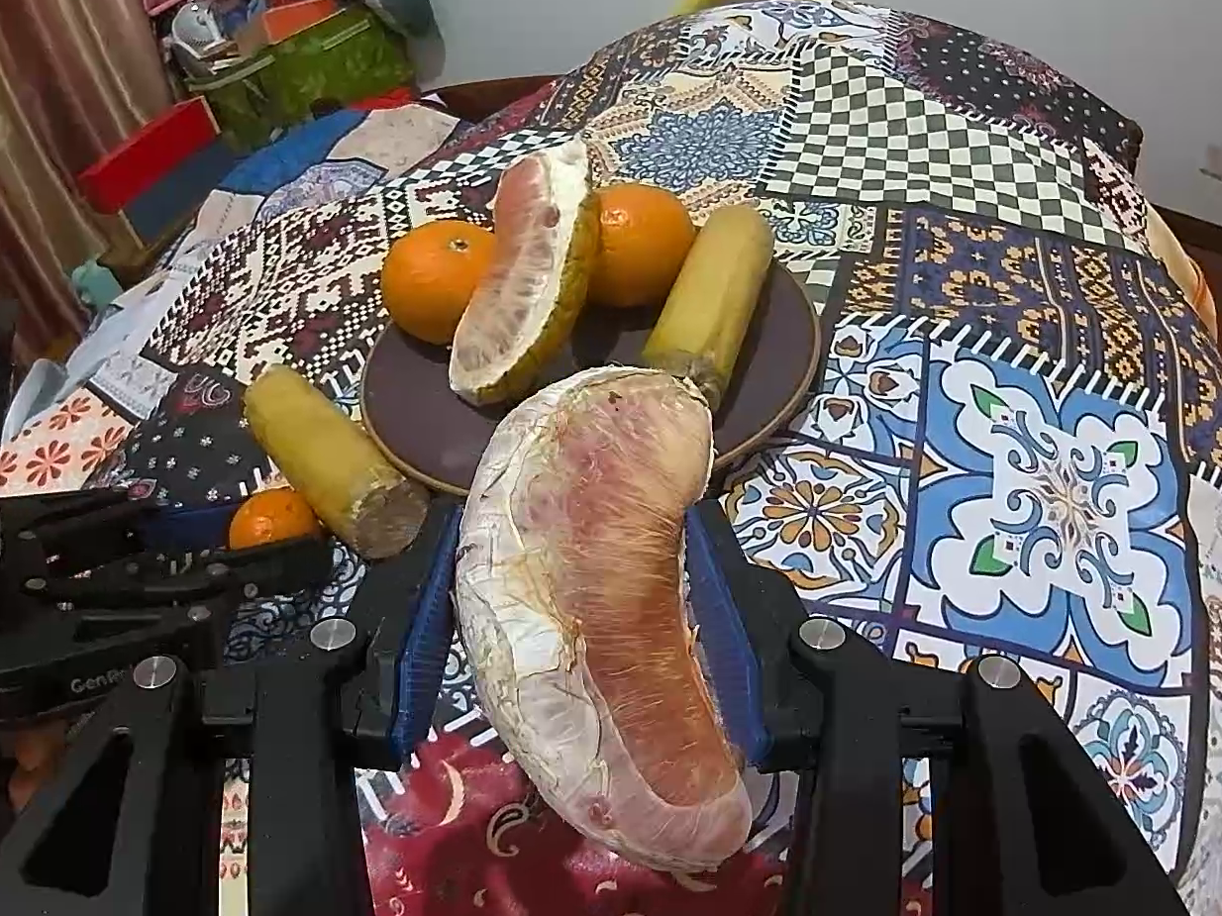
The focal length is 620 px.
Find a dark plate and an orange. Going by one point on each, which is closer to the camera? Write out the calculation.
Dark plate: at (437, 440), depth ≈ 23.2 cm
Orange: at (431, 269), depth ≈ 26.1 cm
Depths: 23.2 < 26.1
Answer: dark plate
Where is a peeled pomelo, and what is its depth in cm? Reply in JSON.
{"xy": [568, 556], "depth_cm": 10.5}
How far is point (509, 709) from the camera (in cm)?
8.7
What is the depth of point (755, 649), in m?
0.075
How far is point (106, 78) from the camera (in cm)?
122.5
